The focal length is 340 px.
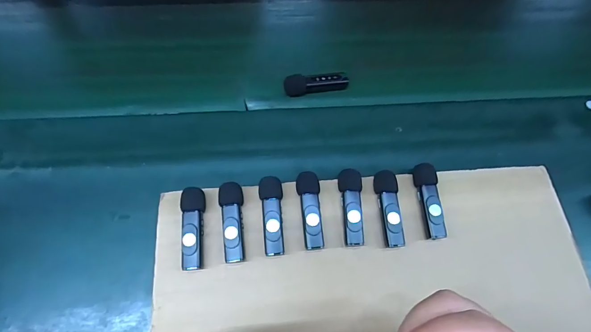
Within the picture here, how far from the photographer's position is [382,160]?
1.053 feet

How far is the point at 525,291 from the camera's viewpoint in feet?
0.870

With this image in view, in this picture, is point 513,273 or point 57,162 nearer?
point 513,273

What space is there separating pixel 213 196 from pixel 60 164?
14.2cm

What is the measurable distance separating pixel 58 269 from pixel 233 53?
2.451ft

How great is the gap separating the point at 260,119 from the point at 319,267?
15.4 cm

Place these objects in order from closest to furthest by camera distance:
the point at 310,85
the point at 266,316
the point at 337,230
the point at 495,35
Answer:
the point at 266,316 → the point at 337,230 → the point at 310,85 → the point at 495,35

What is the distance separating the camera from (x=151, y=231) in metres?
0.276

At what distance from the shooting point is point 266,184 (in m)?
0.283

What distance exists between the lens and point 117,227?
0.279 m

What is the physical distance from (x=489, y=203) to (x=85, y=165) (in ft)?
1.174

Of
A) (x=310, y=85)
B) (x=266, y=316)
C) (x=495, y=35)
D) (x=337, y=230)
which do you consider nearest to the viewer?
(x=266, y=316)

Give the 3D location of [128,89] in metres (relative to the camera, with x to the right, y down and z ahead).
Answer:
(-0.370, -0.169, 0.749)

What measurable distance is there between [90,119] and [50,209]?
8.8 cm

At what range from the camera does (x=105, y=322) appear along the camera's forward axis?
0.828ft

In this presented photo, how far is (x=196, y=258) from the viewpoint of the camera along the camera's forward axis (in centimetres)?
25.8

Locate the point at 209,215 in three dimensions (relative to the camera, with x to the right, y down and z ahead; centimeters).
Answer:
(-7.1, 4.1, 28.0)

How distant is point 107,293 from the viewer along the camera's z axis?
26.0cm

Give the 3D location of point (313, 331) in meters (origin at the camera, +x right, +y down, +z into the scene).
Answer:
(0.013, 0.125, 0.255)

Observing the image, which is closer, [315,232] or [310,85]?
[315,232]

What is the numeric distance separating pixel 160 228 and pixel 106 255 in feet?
0.154

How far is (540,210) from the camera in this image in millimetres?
294
